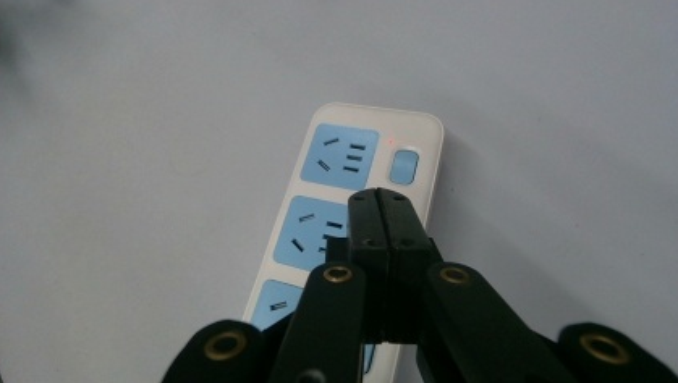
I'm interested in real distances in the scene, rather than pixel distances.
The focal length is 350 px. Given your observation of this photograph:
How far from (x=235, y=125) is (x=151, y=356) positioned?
147 millimetres

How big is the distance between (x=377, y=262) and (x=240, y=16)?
26.4 cm

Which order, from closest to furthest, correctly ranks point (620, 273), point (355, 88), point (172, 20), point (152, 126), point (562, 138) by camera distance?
point (620, 273) < point (562, 138) < point (355, 88) < point (152, 126) < point (172, 20)

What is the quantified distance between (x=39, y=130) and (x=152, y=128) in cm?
10.9

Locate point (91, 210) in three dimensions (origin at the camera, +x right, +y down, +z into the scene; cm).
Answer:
(-16.9, 1.3, 23.8)

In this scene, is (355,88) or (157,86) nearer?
(355,88)

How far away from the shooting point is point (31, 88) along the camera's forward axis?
30.2 cm

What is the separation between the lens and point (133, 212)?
22.9cm

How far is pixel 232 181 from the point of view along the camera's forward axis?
0.221 meters

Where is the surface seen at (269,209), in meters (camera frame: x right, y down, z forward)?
(-0.041, 0.011, 0.209)

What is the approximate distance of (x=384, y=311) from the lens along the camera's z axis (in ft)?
0.268

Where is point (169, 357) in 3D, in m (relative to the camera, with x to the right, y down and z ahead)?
(-0.092, 0.090, 0.189)

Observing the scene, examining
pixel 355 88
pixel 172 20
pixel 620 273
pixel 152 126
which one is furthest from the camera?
pixel 172 20

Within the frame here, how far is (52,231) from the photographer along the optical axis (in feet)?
0.783

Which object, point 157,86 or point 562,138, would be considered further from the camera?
point 157,86

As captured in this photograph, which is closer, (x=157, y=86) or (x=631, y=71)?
(x=631, y=71)

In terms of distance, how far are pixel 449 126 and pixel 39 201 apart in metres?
0.288

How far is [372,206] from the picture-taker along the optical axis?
0.101 m

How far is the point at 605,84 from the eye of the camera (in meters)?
0.191

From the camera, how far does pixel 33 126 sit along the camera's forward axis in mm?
283

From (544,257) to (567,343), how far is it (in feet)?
0.416

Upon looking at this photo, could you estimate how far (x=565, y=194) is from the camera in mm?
177

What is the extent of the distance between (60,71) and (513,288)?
382mm
